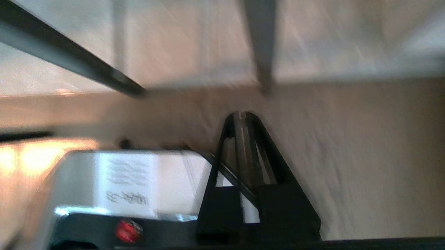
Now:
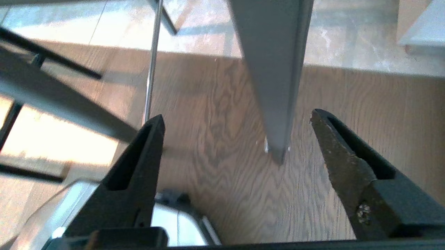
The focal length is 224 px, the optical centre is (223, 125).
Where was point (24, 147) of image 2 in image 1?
out of view
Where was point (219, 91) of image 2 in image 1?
[192, 130]
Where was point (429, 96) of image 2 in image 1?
[424, 98]
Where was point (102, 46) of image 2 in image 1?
[42, 94]
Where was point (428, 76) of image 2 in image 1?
[421, 74]
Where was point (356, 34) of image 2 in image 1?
[334, 33]
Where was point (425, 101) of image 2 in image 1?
[421, 104]
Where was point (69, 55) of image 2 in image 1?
[6, 112]
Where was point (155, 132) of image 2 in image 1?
on the gripper
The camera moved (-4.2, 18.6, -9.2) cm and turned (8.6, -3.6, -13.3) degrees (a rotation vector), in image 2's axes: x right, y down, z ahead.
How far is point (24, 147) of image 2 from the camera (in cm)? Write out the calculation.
Same point in image 1: out of view, so can't triangulate
Depth by eye ≈ 78.3 cm
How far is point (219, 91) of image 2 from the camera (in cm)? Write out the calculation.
Same point in image 1: (192, 130)
Lens distortion: small
Corrected for the turn = (192, 130) rotated by (-8.6, 3.6, 13.3) degrees = (202, 158)
Parallax in y = 158 − 91 = 67 px
Pixels from centre = 158 − 125 = 33 px
Depth = (focal length × move down − pixels from centre × move ahead) ÷ parallax = (224 × 18.6 − 33 × (-9.2)) ÷ 67 = (4166.4 − (-303.6)) ÷ 67 = 4470 ÷ 67 = 66.7 cm
